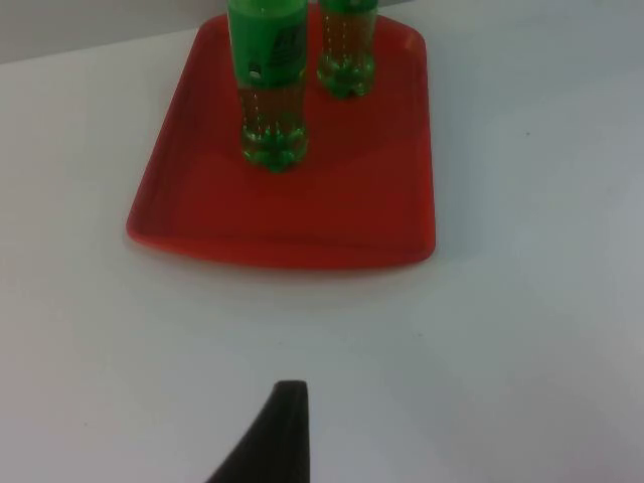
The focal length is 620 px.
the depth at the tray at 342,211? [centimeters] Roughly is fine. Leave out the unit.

54

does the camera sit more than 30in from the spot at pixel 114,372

nope

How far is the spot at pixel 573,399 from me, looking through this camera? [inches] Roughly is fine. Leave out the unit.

17

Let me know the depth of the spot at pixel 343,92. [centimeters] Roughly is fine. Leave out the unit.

64

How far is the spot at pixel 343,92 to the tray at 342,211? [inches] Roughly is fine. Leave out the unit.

6

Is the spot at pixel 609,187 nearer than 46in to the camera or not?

yep

